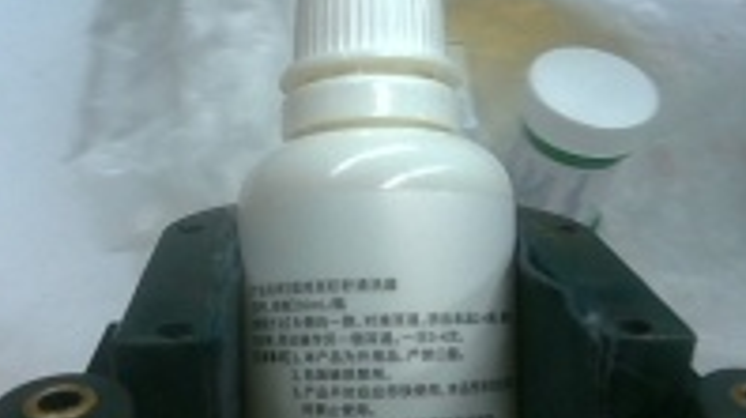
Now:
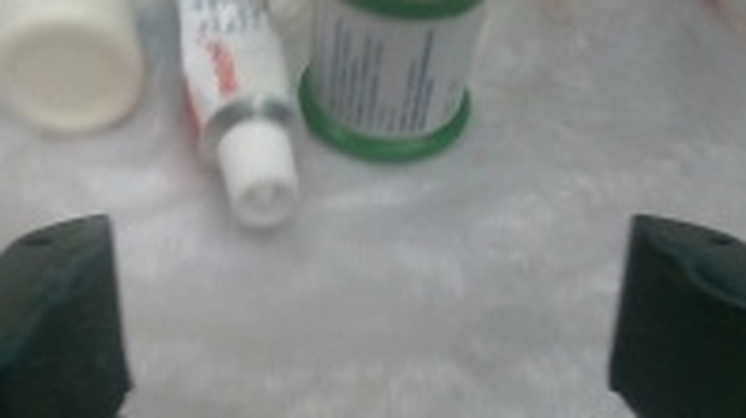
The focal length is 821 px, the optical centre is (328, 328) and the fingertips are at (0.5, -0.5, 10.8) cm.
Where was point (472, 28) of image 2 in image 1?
[611, 174]
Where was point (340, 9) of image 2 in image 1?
[533, 153]
